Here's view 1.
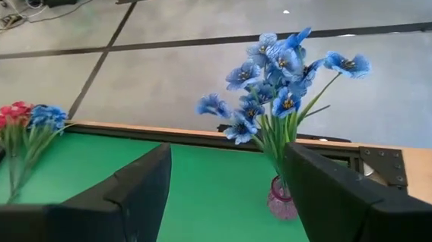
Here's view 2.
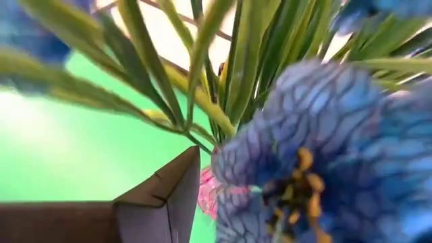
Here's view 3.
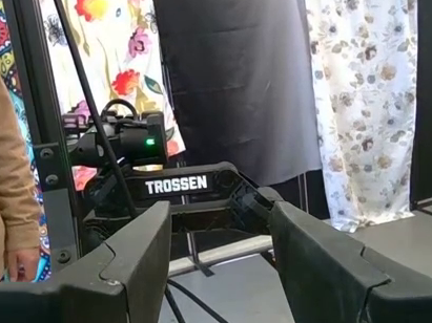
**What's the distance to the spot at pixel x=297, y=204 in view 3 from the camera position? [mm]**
2646 mm.

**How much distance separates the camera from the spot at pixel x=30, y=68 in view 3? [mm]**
249 mm.

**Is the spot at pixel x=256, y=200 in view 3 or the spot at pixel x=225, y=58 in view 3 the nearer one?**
The spot at pixel x=256, y=200 in view 3.

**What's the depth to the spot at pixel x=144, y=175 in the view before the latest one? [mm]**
266 mm.

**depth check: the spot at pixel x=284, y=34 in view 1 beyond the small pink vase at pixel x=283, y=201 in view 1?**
Yes.

